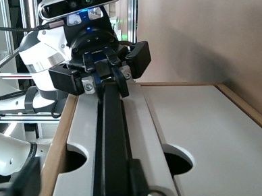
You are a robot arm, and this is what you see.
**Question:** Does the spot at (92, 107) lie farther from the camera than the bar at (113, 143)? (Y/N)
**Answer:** Y

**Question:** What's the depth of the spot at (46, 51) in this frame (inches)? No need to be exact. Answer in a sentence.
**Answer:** From the lens, the spot at (46, 51) is about 17 inches away.

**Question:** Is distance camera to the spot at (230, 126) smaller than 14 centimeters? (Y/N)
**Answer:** N

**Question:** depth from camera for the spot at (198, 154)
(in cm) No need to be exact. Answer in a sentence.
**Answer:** The spot at (198, 154) sits 21 centimeters from the camera.

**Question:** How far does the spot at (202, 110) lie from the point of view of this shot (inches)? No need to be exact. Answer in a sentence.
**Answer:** From the lens, the spot at (202, 110) is about 11 inches away.

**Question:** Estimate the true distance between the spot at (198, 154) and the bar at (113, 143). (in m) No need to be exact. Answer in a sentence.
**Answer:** The direct distance between the spot at (198, 154) and the bar at (113, 143) works out to 0.08 meters.

